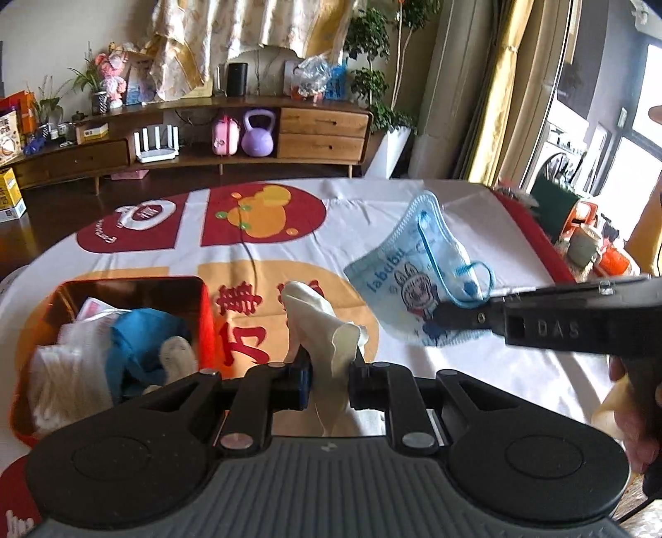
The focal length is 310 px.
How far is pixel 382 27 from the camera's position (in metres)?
1.293

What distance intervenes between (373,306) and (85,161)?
1.835m

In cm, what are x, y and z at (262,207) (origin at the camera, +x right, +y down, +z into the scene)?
(-11.5, -12.1, 52.7)

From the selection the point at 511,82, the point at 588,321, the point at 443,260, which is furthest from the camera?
the point at 511,82

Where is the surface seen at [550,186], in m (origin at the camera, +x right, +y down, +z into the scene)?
(0.548, -0.221, 0.597)

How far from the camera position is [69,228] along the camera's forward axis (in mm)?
1156

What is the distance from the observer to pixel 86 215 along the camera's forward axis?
1250 mm

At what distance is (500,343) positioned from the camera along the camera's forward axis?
35.6 cm

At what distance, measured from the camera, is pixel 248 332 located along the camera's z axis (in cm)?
31.6

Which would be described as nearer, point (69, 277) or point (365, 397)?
point (365, 397)

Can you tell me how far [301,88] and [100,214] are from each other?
4.221ft

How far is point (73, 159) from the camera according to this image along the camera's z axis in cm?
119.4

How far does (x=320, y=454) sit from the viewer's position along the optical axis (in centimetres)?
5.6

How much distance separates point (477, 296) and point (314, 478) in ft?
0.502

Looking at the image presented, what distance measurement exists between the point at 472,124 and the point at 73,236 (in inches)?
76.12

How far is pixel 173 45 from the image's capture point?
45.14 inches

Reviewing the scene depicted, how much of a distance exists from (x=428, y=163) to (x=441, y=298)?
74.22 inches

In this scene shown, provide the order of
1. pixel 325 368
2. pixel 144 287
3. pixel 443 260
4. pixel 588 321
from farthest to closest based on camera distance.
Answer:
1. pixel 144 287
2. pixel 443 260
3. pixel 325 368
4. pixel 588 321

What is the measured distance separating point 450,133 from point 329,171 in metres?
0.790

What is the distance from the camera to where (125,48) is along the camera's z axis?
1.095 meters

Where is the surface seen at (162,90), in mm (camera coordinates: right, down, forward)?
(-929, -1044, 1327)

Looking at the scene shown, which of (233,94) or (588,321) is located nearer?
(588,321)
